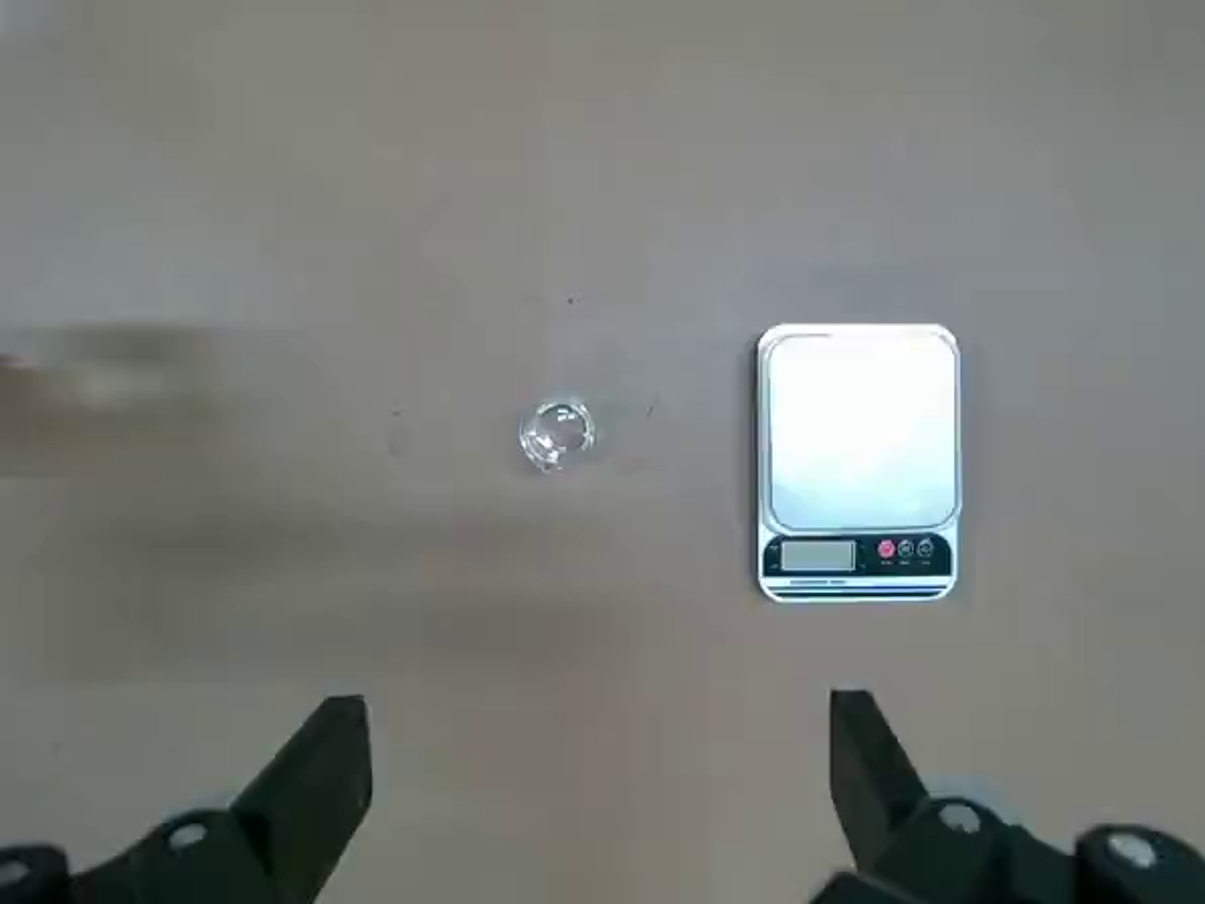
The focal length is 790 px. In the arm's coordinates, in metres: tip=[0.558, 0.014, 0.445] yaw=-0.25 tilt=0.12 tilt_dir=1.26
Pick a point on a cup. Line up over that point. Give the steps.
Cup: pixel (554, 435)
Spot straight below the gripper: (637, 494)
Offset right in the image ≈ -0.061 m
Offset up in the image ≈ 0.045 m
Image right, in the arm's axes = (cos(yaw), sin(yaw)) = (cos(-0.25), sin(-0.25)) = (0.969, -0.247)
Image up, in the arm's axes = (-sin(yaw), cos(yaw)) = (0.247, 0.969)
Move = offset right × image right + offset up × image up = -0.061 × (0.969, -0.247) + 0.045 × (0.247, 0.969) = (-0.048, 0.059) m
Target = tip + move = (0.558, 0.014) + (-0.048, 0.059) = (0.510, 0.073) m
Length of the move = √((-0.048)² + 0.059²) = 0.076 m
Already lined up (within 0.02 m)? 0.076 ≥ 0.02, so no
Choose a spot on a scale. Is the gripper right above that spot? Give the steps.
Scale: pixel (858, 460)
Spot straight below the gripper: (637, 494)
Offset right in the image ≈ 0.159 m
Offset up in the image ≈ 0.027 m
Image right, in the arm's axes = (cos(yaw), sin(yaw)) = (cos(-0.25), sin(-0.25)) = (0.969, -0.247)
Image up, in the arm's axes = (-sin(yaw), cos(yaw)) = (0.247, 0.969)
Move = offset right × image right + offset up × image up = 0.159 × (0.969, -0.247) + 0.027 × (0.247, 0.969) = (0.161, -0.013) m
Target = tip + move = (0.558, 0.014) + (0.161, -0.013) = (0.719, 0.001) m
Length of the move = √(0.161² + (-0.013)²) = 0.162 m
Lined up (within 0.02 m)? 0.162 ≥ 0.02, so no
